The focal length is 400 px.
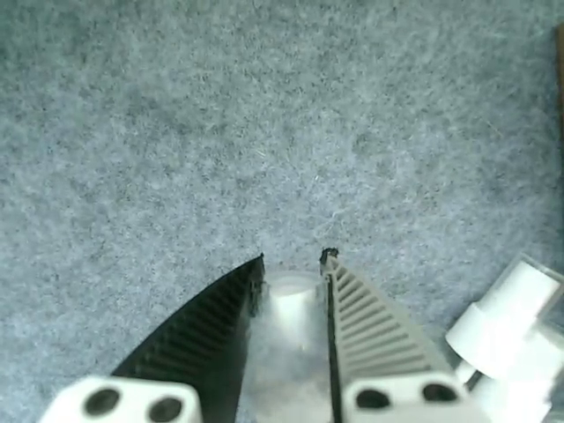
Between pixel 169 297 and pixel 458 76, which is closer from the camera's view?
pixel 458 76

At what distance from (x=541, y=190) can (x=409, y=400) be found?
0.103m

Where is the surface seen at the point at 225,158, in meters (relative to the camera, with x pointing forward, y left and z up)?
(0.149, 0.021, 0.020)

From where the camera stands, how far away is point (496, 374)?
136 mm

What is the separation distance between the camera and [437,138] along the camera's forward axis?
138 mm

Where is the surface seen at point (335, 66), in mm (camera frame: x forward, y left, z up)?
(136, -18, 49)

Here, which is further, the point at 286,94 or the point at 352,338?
the point at 286,94

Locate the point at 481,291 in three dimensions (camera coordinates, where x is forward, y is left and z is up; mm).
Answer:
(150, -75, -30)

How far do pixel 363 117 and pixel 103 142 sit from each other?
98mm

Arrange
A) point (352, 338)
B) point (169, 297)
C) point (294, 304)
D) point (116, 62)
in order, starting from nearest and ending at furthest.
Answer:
point (352, 338)
point (294, 304)
point (116, 62)
point (169, 297)

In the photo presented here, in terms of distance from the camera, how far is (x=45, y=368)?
18.4 cm

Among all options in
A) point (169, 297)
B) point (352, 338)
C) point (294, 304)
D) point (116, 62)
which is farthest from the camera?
point (169, 297)

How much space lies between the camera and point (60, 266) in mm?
169

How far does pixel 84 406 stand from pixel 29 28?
0.138 meters

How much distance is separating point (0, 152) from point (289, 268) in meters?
0.125

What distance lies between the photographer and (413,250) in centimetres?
14.9

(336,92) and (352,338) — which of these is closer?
(352,338)

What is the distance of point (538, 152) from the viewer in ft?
0.445

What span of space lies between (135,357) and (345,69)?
10.8 centimetres

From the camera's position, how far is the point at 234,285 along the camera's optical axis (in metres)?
0.118

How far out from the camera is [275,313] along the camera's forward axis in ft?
0.403

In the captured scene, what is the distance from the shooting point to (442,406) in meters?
0.071
